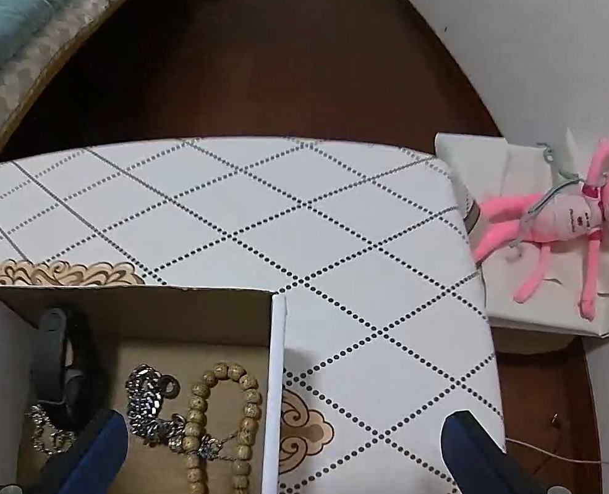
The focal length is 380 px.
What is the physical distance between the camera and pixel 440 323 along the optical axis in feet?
0.794

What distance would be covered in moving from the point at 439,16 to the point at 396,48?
0.796 feet

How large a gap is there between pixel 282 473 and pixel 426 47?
1.658m

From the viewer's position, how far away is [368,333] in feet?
0.772

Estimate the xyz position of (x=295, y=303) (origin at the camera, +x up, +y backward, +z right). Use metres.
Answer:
(-0.036, -0.244, -0.006)

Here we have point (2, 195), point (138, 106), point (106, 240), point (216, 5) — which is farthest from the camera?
point (216, 5)

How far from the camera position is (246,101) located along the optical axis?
1072 mm

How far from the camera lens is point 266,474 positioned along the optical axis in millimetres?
125

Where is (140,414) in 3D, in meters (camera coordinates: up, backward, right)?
(-0.095, -0.191, -0.095)

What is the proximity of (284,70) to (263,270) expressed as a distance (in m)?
1.116

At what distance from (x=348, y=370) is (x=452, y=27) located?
4.713 feet

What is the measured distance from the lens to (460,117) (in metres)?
1.135

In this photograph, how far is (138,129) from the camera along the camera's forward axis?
99.1 cm

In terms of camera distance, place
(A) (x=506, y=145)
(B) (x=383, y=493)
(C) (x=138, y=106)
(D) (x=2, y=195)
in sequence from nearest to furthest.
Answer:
(B) (x=383, y=493) → (D) (x=2, y=195) → (A) (x=506, y=145) → (C) (x=138, y=106)

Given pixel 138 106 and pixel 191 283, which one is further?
pixel 138 106

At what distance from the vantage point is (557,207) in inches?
22.33

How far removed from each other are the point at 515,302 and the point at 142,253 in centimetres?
53.0

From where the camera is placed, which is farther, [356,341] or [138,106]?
[138,106]

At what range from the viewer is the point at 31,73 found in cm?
47.9

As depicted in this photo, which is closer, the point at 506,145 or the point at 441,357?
the point at 441,357

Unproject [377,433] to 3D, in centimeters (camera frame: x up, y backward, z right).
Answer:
(-10.7, -20.0, 4.4)

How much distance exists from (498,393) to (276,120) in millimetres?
948

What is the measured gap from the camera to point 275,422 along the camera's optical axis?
0.137 m
